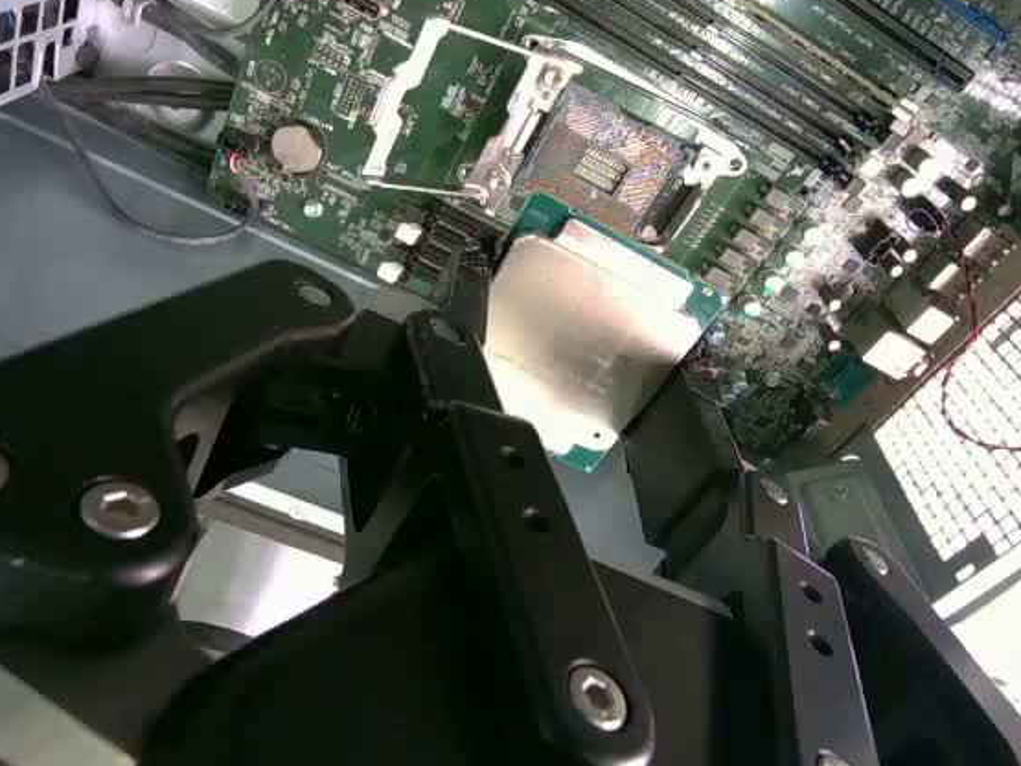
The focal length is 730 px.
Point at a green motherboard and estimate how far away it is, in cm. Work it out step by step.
Location: (808, 122)
Edges: (219, 198), (1012, 198)
Size in the image = 1012 - 219 = 793 px
Actual size ≈ 33.4 cm
Distance from the camera = focal length · actual size / size in the image = 730 · 33.4 / 793 = 30.7 cm
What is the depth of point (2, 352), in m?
0.201
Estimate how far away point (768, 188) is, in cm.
30.0
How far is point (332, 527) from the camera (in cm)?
21.3
